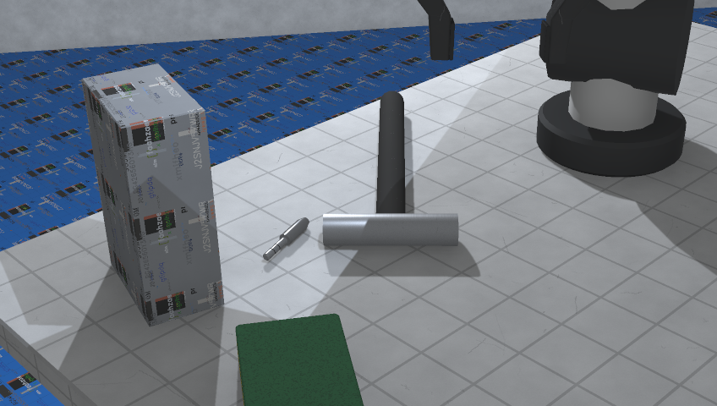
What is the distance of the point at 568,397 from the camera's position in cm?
67.3

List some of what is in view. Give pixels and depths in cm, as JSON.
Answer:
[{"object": "box", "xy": [155, 191], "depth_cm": 70.5}]

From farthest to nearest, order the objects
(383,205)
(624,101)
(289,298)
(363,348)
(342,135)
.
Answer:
(342,135), (624,101), (383,205), (289,298), (363,348)

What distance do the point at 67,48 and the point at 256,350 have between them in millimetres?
3302

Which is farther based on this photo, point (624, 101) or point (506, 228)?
point (624, 101)

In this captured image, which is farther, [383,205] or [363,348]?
[383,205]

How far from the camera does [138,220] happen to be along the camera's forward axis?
2.321 feet

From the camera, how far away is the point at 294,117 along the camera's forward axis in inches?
125.49

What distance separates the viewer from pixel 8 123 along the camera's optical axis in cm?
318.2

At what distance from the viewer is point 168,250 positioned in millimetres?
730

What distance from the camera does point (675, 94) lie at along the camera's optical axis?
0.926 meters

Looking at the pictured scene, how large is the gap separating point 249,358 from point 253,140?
2.402 metres

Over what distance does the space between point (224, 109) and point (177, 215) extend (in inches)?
100.92

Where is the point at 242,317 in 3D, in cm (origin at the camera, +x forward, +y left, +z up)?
(75.9, 8.6, -8.5)

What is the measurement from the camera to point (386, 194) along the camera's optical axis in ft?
2.849

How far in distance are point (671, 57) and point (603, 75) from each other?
0.065 meters

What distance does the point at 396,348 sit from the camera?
72.3cm

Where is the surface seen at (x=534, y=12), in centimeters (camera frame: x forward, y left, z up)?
(393.7, -67.9, 73.4)
